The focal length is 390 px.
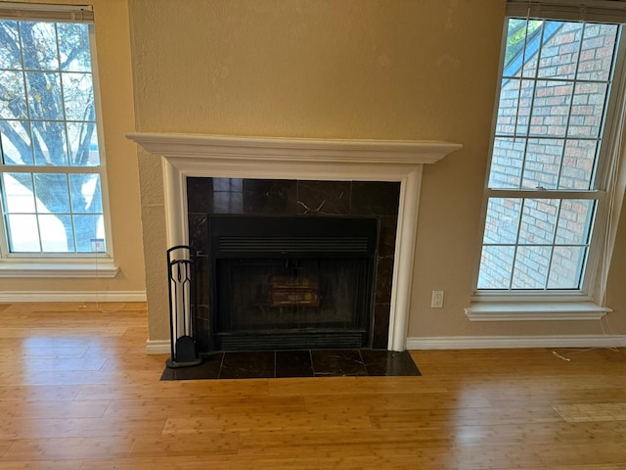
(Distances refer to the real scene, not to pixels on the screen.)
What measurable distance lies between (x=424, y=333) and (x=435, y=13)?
74.0 inches

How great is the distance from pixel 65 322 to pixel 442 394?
255 cm

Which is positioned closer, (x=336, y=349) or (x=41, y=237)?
(x=336, y=349)

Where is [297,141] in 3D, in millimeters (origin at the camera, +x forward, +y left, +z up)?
(2041, 79, 484)

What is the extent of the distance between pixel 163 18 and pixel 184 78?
0.97 feet

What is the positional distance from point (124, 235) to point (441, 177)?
93.1 inches

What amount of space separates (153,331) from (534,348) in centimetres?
249

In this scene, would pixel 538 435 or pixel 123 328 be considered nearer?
pixel 538 435

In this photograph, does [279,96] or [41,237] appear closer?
[279,96]

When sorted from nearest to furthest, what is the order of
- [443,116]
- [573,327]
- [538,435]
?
[538,435] → [443,116] → [573,327]

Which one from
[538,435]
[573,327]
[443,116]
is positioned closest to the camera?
[538,435]

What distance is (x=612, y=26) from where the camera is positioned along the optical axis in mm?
2342

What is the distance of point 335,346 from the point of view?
254 cm

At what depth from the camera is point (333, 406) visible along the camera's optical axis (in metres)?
2.01

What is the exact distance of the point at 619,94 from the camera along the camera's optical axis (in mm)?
2408

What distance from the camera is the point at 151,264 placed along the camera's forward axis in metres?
2.30

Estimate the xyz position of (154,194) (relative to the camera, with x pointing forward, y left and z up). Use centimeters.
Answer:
(221, 89, 23)

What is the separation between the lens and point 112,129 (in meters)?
2.85

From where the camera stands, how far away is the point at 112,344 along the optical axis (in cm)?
252

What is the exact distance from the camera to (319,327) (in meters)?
2.55

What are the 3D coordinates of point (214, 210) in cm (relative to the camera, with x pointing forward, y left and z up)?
(223, 56, 14)

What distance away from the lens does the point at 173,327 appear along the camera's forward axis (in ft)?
7.59

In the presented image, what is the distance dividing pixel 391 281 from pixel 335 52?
1.36 metres
